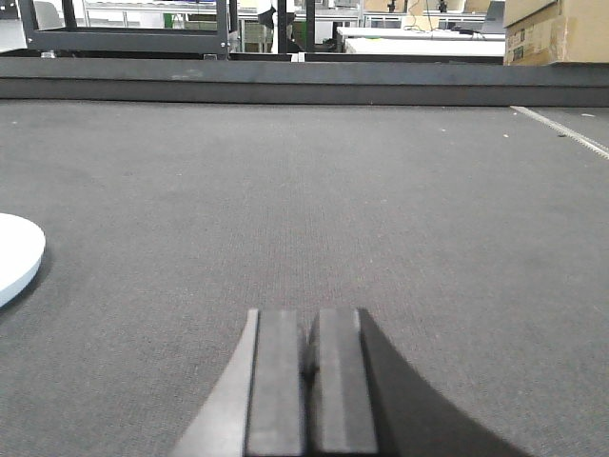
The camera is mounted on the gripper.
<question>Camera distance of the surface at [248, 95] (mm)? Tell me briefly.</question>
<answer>Estimated at 927 mm.</answer>
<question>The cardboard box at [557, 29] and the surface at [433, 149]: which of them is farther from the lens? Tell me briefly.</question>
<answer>That's the cardboard box at [557, 29].</answer>
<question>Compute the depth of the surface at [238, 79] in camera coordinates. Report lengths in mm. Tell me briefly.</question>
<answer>Looks like 906 mm.</answer>
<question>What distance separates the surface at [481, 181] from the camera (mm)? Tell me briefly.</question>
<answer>About 586 mm from the camera.</answer>
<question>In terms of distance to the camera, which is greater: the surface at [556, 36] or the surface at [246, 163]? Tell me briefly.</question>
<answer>The surface at [556, 36] is farther.</answer>
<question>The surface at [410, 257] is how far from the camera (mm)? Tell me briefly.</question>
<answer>Somewhere near 420 mm.</answer>
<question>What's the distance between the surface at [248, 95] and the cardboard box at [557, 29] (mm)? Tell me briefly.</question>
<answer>Roughly 584 mm.</answer>
